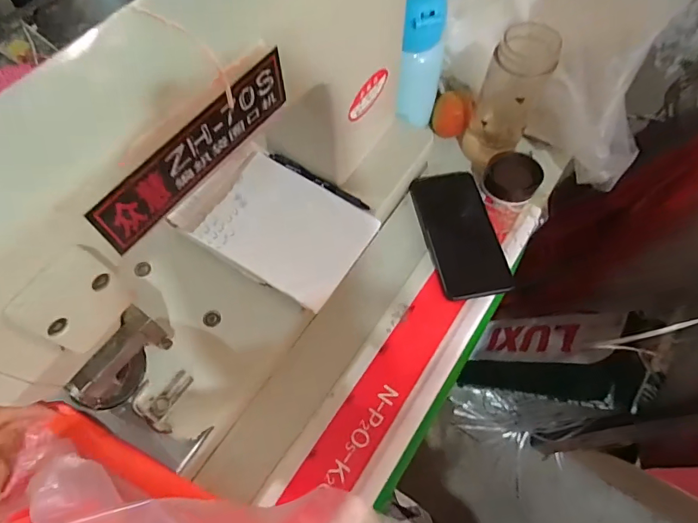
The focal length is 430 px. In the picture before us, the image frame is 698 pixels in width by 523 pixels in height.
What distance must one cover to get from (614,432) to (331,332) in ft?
2.085

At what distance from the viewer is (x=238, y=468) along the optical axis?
0.405 metres

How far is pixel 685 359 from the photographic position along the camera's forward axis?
2.165 feet

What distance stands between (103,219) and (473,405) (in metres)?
1.074

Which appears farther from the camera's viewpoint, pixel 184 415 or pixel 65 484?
pixel 184 415

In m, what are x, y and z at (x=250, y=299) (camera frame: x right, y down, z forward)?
(-0.102, 0.040, 0.435)

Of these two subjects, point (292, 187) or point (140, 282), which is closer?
point (140, 282)

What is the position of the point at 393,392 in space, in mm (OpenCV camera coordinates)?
(45, 135, 442)

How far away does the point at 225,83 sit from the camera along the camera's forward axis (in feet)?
0.886

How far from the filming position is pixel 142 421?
372mm

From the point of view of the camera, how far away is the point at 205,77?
10.25 inches

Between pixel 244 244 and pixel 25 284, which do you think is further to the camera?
pixel 244 244

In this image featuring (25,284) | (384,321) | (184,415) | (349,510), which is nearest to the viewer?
(25,284)

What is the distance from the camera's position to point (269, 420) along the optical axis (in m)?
0.428

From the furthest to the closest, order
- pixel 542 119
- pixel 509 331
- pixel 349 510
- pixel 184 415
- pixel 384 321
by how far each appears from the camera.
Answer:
pixel 509 331
pixel 542 119
pixel 384 321
pixel 184 415
pixel 349 510

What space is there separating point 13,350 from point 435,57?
0.501m

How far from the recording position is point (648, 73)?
81.7 centimetres

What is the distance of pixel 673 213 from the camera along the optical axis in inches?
29.81

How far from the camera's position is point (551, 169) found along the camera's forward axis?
0.584m

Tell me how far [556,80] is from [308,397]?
473 mm

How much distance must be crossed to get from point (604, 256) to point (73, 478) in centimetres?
96.2

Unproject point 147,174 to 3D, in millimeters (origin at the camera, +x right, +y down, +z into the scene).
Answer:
(-120, -51, 252)

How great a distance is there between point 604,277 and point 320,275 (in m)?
0.726
